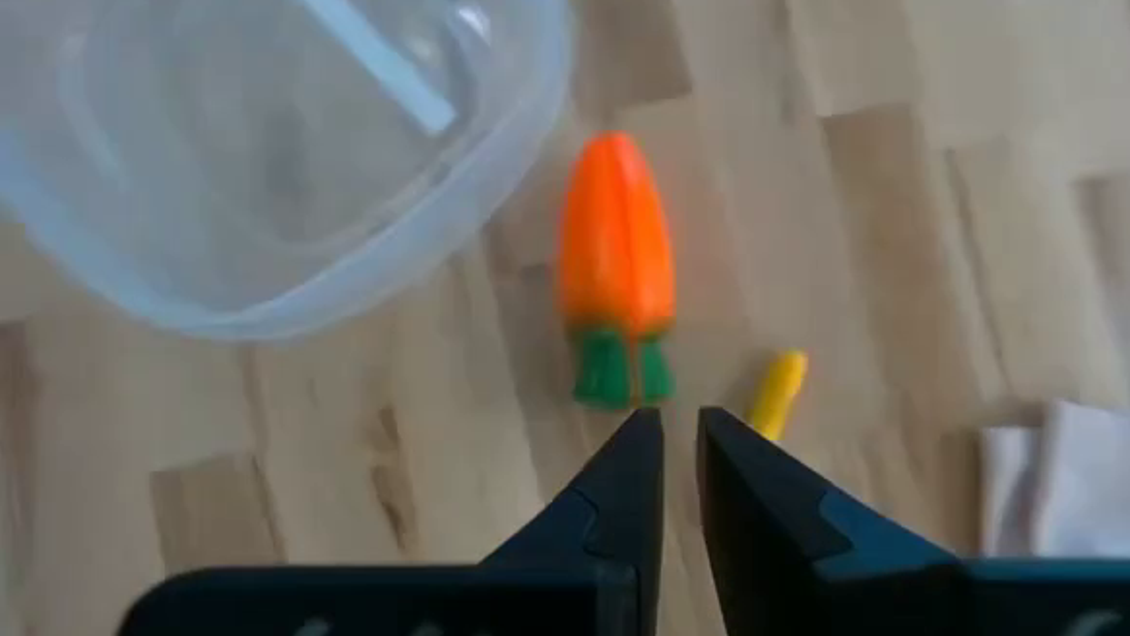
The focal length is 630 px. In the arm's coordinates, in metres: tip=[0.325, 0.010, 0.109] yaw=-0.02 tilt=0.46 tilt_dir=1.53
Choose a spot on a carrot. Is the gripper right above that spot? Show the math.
Carrot: at (617, 262)
Where the gripper would land: (649, 411)
Gap right in the picture ≈ -0.012 m
Gap up in the picture ≈ 0.048 m
Picture right, in the arm's axes = (cos(yaw), sin(yaw)) = (cos(-0.02), sin(-0.02)) = (1.000, -0.020)
Picture up, in the arm's axes = (-sin(yaw), cos(yaw)) = (0.020, 1.000)
Move = gap right × picture right + gap up × picture up = -0.012 × (1.000, -0.020) + 0.048 × (0.020, 1.000) = (-0.011, 0.048) m
Target = tip + move = (0.325, 0.010) + (-0.011, 0.048) = (0.314, 0.058) m
Length of the move = √((-0.011)² + 0.048²) = 0.049 m
Lined up (within 0.02 m)? 0.049 ≥ 0.02, so no
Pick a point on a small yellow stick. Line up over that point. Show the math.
Small yellow stick: at (784, 379)
Where the gripper would land: (649, 411)
Gap right in the picture ≈ 0.048 m
Gap up in the picture ≈ 0.012 m
Picture right, in the arm's axes = (cos(yaw), sin(yaw)) = (cos(-0.02), sin(-0.02)) = (1.000, -0.020)
Picture up, in the arm's axes = (-sin(yaw), cos(yaw)) = (0.020, 1.000)
Move = gap right × picture right + gap up × picture up = 0.048 × (1.000, -0.020) + 0.012 × (0.020, 1.000) = (0.048, 0.011) m
Target = tip + move = (0.325, 0.010) + (0.048, 0.011) = (0.373, 0.021) m
Length of the move = √(0.048² + 0.011²) = 0.049 m
Lined up to begin with (within 0.02 m)? 0.049 ≥ 0.02, so no
